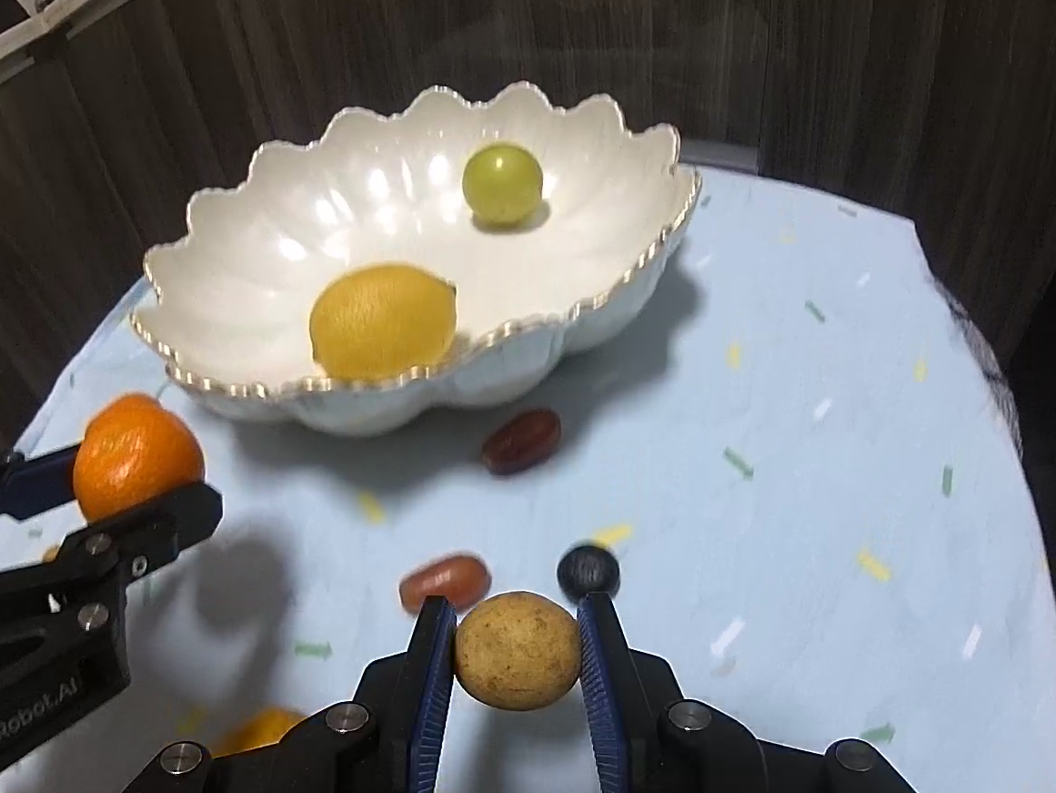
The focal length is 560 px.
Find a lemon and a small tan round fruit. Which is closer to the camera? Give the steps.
Lemon: pixel (387, 319), depth: about 20.4 cm
Small tan round fruit: pixel (518, 655), depth: about 10.1 cm
Comparison: 10.1 < 20.4
Closer to the camera: small tan round fruit
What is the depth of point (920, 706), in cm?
13.7
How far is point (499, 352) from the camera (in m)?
0.17
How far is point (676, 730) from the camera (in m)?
0.07
